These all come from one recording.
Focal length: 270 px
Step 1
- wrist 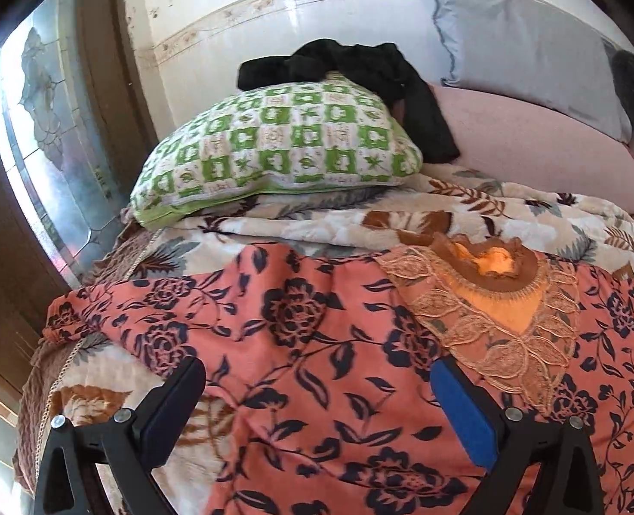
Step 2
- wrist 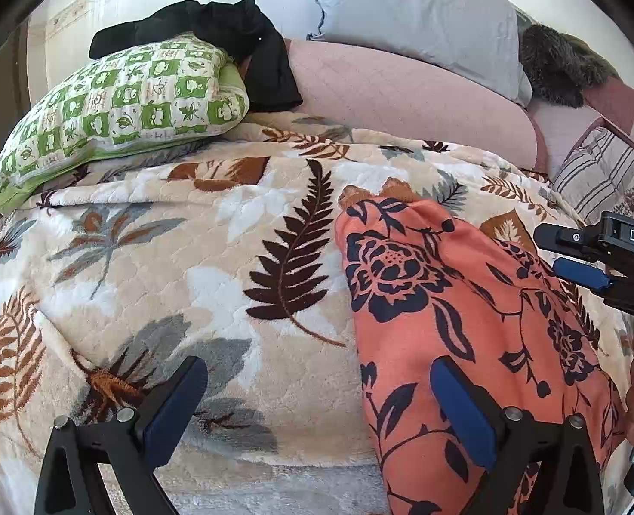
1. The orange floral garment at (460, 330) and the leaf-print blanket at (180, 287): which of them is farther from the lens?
The leaf-print blanket is deeper.
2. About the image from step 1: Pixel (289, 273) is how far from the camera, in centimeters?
It's about 26.6 centimetres away.
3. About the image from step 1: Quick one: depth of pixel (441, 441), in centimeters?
13.1 centimetres, roughly.
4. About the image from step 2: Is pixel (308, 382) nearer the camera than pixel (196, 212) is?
yes
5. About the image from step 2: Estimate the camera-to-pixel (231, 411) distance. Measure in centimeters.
Around 12.9 centimetres.
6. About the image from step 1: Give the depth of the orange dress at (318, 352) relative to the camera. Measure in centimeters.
It's 20.5 centimetres away.
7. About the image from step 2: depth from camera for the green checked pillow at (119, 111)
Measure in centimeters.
Looks like 24.3 centimetres.
